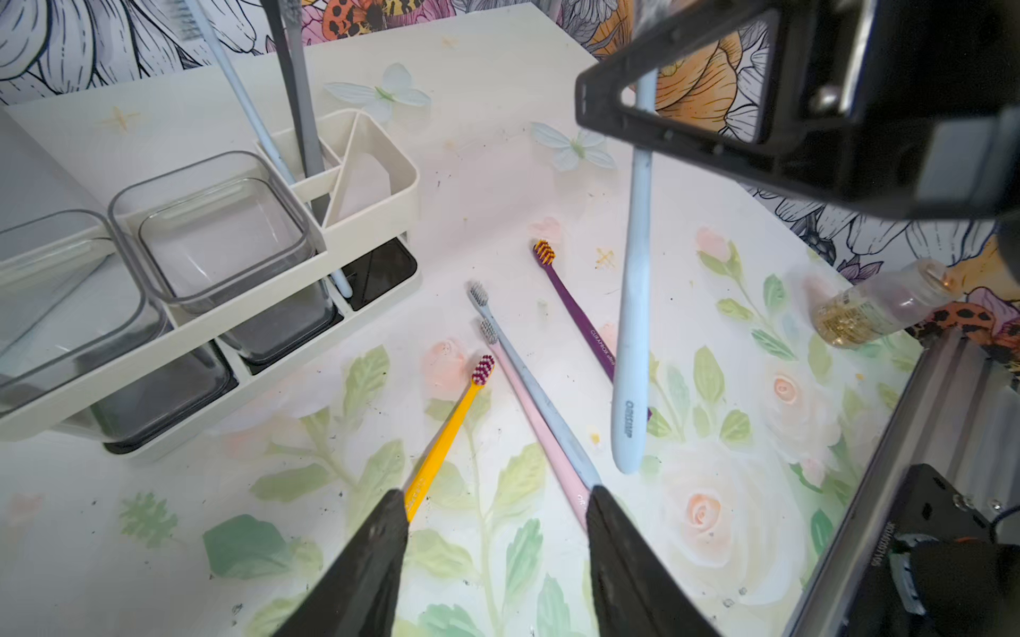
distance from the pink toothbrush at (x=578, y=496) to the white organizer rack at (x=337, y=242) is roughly 231 mm
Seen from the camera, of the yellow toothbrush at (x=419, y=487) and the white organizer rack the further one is the yellow toothbrush.
